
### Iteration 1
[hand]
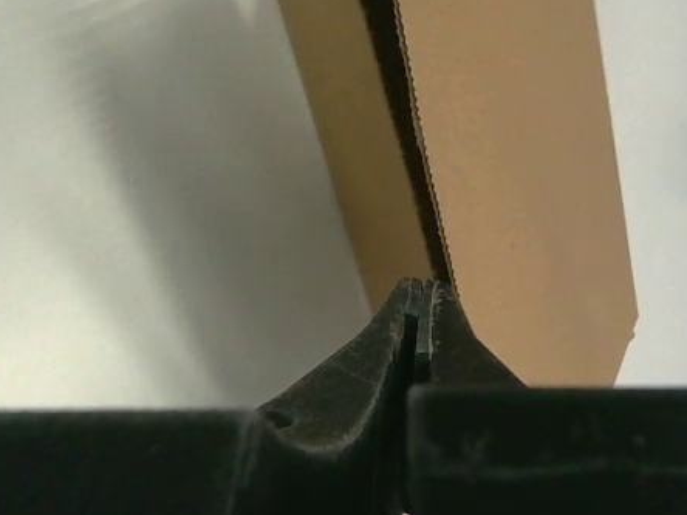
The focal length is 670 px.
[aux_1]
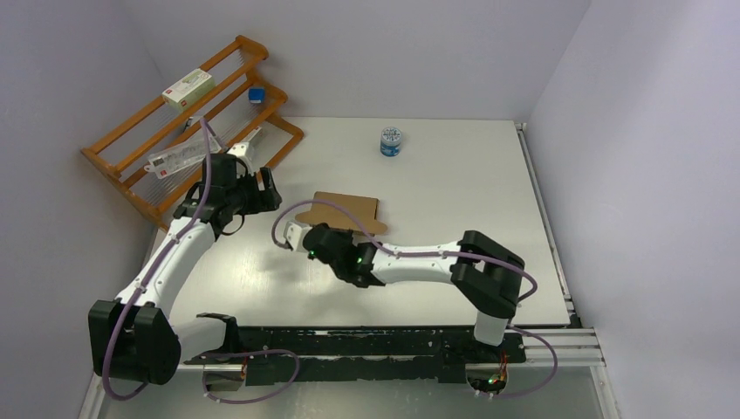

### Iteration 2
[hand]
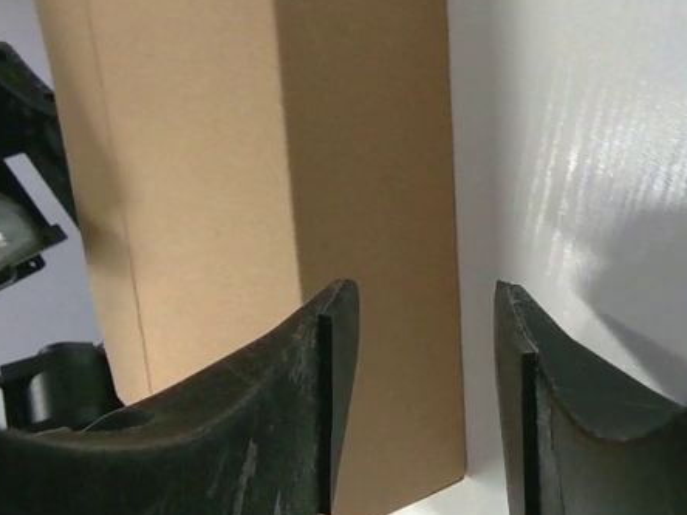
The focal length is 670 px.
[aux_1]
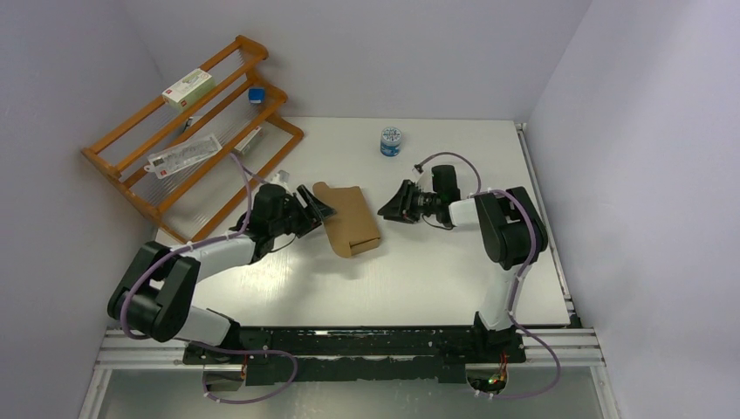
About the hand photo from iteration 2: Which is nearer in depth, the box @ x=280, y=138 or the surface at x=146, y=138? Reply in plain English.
The box @ x=280, y=138 is in front.
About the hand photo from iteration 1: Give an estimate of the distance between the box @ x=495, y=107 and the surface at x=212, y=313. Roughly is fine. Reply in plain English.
roughly 11 cm
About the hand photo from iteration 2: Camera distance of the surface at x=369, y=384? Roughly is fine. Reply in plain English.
Roughly 19 cm from the viewpoint.
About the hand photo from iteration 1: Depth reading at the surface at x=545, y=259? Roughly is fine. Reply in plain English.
About 20 cm from the camera.
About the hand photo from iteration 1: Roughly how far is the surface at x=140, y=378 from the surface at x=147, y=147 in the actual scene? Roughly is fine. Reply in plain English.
roughly 7 cm
